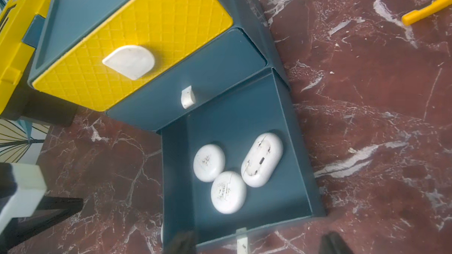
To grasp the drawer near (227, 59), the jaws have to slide left.
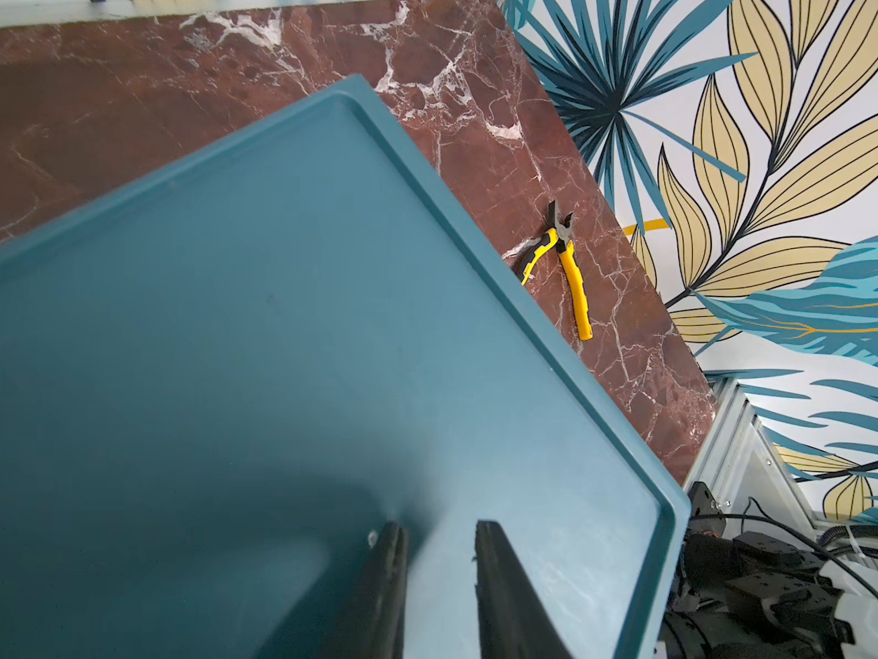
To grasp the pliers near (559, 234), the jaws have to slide right.
